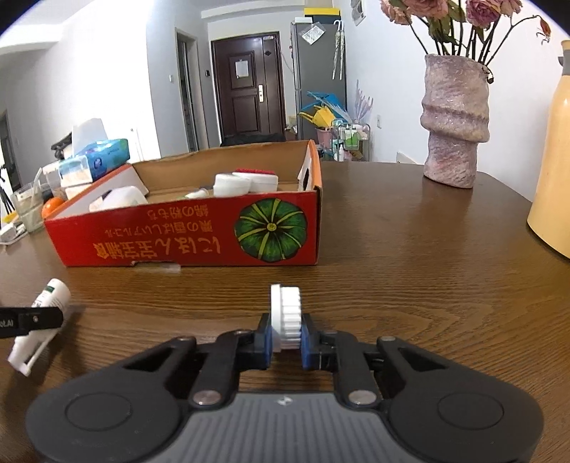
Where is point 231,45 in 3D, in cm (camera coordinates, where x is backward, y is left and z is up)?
(-334.9, 93.0, 359.4)

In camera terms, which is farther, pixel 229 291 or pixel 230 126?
pixel 230 126

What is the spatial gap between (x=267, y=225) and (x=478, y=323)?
18.6cm

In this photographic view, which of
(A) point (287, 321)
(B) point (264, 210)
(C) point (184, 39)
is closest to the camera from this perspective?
(A) point (287, 321)

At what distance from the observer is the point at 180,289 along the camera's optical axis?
0.218 meters

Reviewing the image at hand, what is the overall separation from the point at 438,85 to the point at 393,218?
27.2 centimetres

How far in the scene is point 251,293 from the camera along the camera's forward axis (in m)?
0.209

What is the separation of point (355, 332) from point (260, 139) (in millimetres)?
1659

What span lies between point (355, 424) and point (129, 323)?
198mm

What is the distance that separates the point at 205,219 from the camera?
8.25 inches

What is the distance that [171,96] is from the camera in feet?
8.293

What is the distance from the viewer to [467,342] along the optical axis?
14.8 cm

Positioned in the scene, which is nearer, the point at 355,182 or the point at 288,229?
the point at 288,229

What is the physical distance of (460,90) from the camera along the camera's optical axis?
29.5 centimetres

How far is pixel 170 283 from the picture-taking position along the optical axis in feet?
0.737

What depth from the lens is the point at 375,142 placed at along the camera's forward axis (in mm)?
1702

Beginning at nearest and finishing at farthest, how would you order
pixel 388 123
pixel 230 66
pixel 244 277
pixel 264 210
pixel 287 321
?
1. pixel 287 321
2. pixel 264 210
3. pixel 244 277
4. pixel 388 123
5. pixel 230 66

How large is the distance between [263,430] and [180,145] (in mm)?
3462

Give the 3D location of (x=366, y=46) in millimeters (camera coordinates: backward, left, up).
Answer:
(-1469, -608, 1605)

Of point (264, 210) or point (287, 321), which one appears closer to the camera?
point (287, 321)

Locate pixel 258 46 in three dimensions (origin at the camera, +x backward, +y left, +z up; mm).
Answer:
(-3386, 461, 3531)

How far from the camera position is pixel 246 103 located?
4005 millimetres

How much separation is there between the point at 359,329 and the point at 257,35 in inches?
192.52
